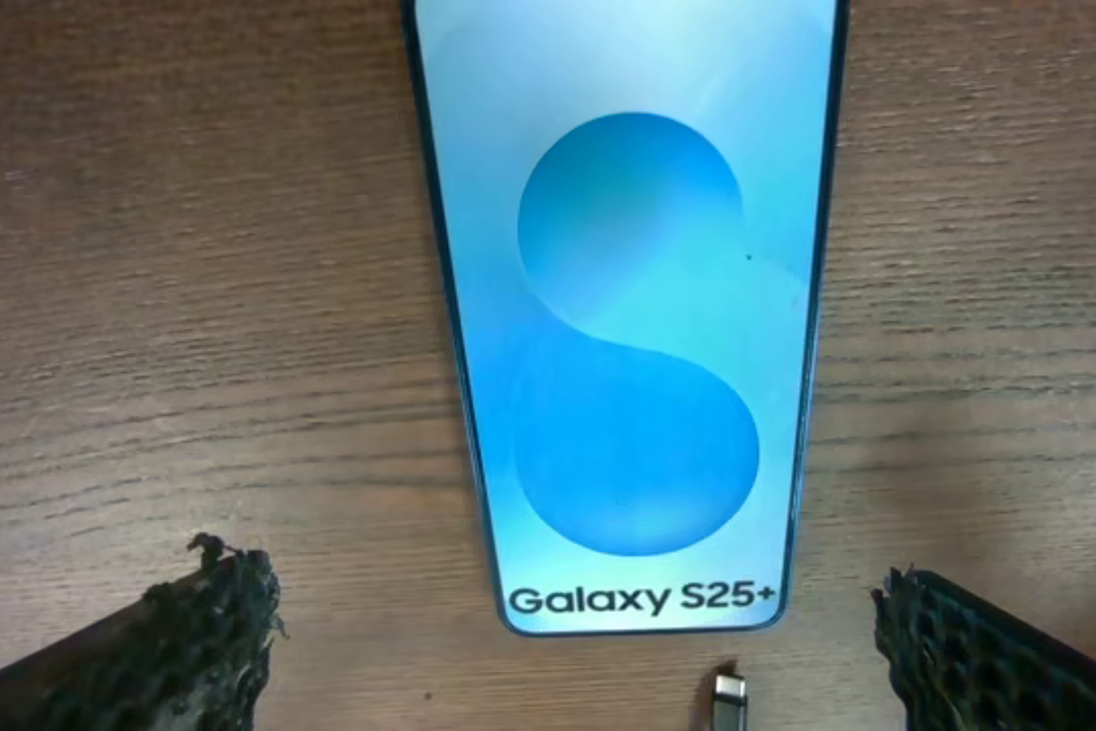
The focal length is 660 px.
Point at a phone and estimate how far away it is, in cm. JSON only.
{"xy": [628, 118], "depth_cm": 11.9}
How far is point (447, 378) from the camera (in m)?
0.152
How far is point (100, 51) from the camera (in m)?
0.122
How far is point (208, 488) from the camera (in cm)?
16.4
